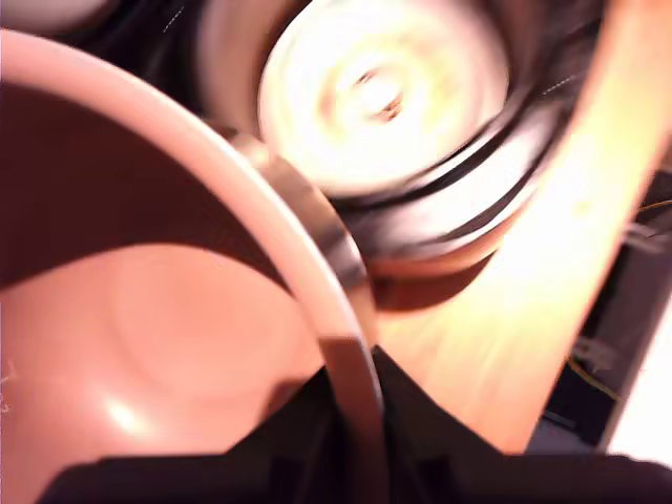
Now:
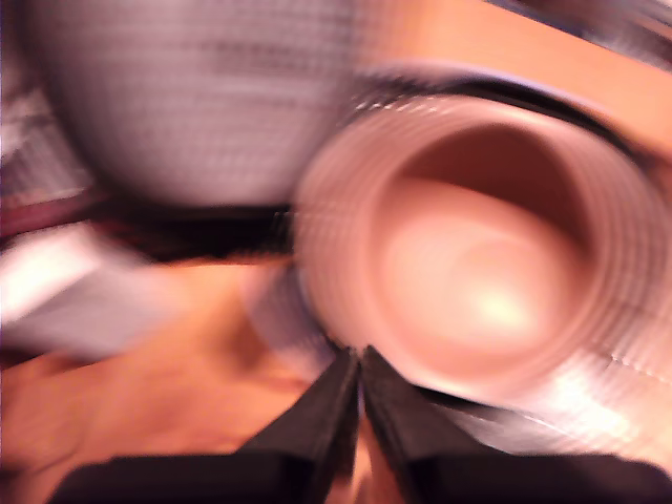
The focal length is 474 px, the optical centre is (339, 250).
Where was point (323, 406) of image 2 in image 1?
on the gripper
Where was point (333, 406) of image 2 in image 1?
on the gripper
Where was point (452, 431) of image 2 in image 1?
on the gripper
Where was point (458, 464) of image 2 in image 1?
on the gripper
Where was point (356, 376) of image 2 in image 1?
on the gripper
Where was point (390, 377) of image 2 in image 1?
on the gripper
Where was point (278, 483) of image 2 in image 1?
on the gripper
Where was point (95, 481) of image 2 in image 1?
on the gripper
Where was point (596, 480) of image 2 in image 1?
on the gripper
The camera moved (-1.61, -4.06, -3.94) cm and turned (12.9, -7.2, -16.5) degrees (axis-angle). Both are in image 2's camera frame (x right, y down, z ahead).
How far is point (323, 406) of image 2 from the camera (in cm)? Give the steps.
Match in image 1: it moves with the camera, so can't triangulate
Depth by eye ~ 9.6 cm
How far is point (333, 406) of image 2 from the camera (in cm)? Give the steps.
Match in image 1: it moves with the camera, so can't triangulate
Depth by eye ~ 9.6 cm
